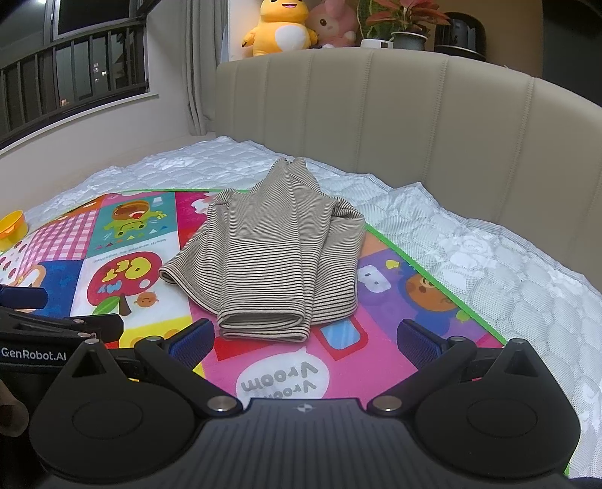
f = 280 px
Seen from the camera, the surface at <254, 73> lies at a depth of 80.2 cm.
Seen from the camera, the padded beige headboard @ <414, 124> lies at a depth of 52.5 cm.
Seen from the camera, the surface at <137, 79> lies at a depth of 136.8 cm.
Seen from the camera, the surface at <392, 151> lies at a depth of 58.8 cm.
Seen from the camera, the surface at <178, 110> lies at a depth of 161.7 cm.
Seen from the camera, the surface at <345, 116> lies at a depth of 63.7 cm.
